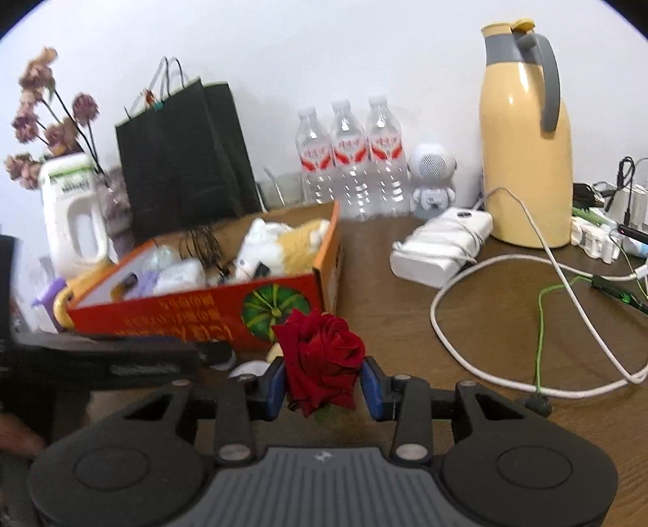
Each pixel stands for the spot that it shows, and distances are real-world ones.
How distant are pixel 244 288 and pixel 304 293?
0.046m

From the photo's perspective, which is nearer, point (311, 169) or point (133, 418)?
point (133, 418)

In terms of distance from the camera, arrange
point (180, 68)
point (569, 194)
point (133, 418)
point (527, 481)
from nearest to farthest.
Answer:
point (527, 481) < point (133, 418) < point (569, 194) < point (180, 68)

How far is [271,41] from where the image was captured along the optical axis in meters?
0.420

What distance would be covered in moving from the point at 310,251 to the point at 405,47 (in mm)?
431

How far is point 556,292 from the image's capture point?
24.0 centimetres

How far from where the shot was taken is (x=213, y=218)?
19.94 inches

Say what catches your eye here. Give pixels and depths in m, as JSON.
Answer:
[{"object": "white adapter", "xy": [442, 247], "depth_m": 0.301}, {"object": "white detergent jug", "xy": [73, 211], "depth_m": 0.354}]

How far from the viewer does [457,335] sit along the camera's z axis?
0.228 m

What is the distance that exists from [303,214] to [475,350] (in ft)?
0.981

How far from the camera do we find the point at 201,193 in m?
0.486

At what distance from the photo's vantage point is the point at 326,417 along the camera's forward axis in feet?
0.613

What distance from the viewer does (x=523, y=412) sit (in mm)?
65

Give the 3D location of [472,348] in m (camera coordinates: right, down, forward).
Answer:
(0.114, 0.044, 0.211)

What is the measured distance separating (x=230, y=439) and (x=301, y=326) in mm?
82

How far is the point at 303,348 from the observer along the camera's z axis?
0.434 feet

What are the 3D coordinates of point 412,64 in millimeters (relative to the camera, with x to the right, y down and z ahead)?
(157, -410, 411)

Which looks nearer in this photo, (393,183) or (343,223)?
(393,183)
